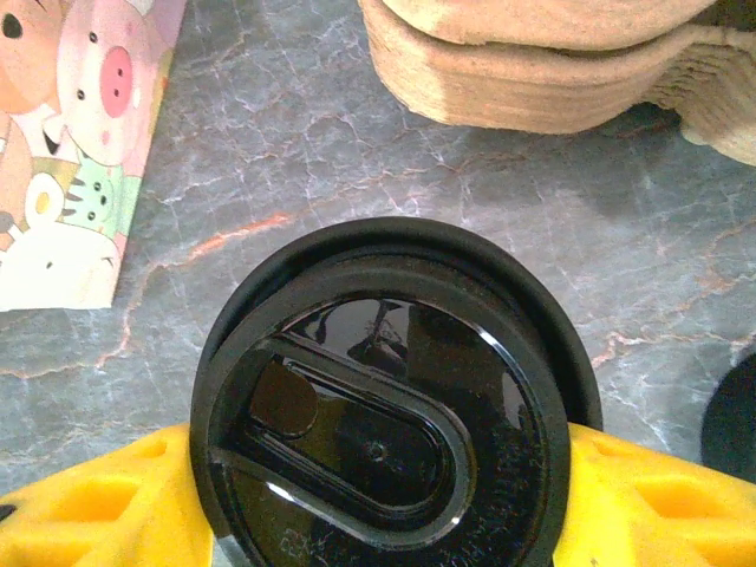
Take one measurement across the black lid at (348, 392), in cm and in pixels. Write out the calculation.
Actual size ≈ 7.8 cm
Edges: (194, 392), (597, 392)
Size in pixels = 597 - 194 = 403 px
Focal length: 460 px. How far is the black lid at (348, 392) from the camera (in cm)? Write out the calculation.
Depth = focal length · actual size / size in pixels = 460 · 7.8 / 403 = 8.9 cm
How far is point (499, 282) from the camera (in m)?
0.092
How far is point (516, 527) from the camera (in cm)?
8.2
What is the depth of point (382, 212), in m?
0.208
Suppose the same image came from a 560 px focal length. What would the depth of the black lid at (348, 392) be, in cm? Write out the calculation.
Depth = focal length · actual size / size in pixels = 560 · 7.8 / 403 = 10.8 cm
